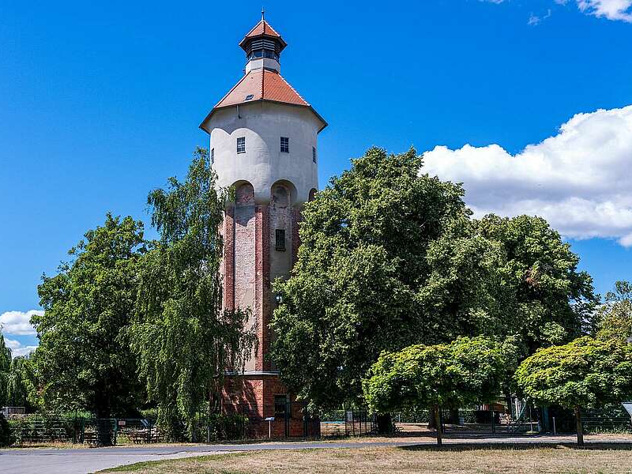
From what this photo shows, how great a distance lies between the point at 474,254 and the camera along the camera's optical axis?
32.7m

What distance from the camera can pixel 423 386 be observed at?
25.7 m

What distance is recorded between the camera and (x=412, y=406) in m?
26.2

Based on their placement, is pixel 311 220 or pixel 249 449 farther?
pixel 311 220

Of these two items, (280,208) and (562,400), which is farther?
(280,208)

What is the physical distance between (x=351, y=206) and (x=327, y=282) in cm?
476

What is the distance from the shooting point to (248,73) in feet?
151

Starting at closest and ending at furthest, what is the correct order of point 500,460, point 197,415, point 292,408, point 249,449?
point 500,460 < point 249,449 < point 197,415 < point 292,408

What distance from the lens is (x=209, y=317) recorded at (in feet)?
112

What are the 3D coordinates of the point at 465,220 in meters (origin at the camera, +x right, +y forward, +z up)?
(8.26, 35.94, 0.89)

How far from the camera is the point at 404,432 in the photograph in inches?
1485

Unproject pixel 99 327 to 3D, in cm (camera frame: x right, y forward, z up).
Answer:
(-1277, 3847, -534)

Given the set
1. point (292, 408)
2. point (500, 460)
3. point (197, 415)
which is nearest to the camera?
point (500, 460)

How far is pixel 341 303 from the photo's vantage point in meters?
32.3

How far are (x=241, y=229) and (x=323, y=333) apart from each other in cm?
1036

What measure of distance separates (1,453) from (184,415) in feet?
26.2

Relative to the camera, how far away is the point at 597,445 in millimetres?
26438

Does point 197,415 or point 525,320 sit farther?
point 525,320

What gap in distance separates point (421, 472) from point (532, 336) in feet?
83.0

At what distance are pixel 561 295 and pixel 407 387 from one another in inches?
831

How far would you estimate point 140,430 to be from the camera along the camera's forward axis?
3616cm

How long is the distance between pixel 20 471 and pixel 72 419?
18799mm

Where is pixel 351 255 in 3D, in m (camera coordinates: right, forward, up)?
(1.78, 33.06, -0.94)
